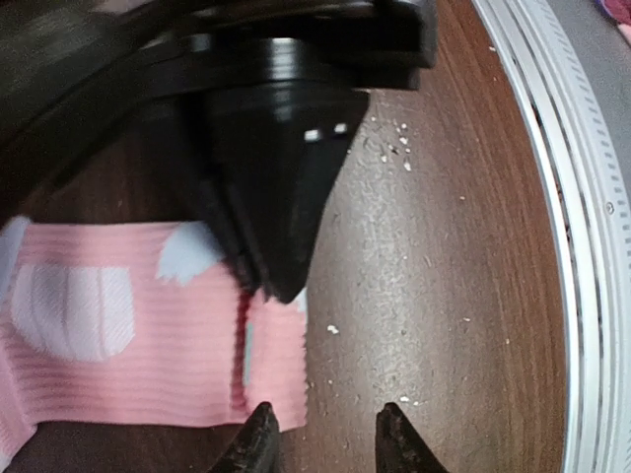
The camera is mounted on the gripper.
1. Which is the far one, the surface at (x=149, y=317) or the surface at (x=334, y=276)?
The surface at (x=334, y=276).
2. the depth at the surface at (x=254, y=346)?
119 mm.
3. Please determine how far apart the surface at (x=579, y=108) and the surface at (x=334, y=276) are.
263 mm.
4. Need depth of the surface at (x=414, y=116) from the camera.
170 mm.
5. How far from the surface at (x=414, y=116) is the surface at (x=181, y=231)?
133 mm.
